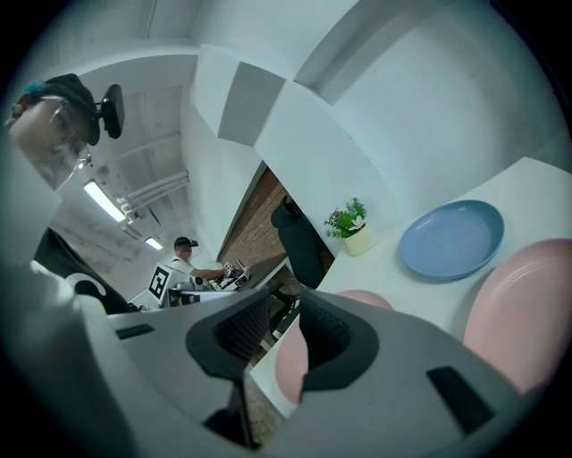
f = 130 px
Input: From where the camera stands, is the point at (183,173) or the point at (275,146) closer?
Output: point at (275,146)
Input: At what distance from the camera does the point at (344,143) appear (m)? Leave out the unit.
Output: 0.419
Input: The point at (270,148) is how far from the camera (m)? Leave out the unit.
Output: 0.645
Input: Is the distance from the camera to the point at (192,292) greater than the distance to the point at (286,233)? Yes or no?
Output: no
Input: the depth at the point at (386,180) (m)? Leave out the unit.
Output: 0.390
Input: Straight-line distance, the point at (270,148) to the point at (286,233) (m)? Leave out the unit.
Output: 0.595
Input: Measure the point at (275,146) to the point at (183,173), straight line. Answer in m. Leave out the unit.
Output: 2.295
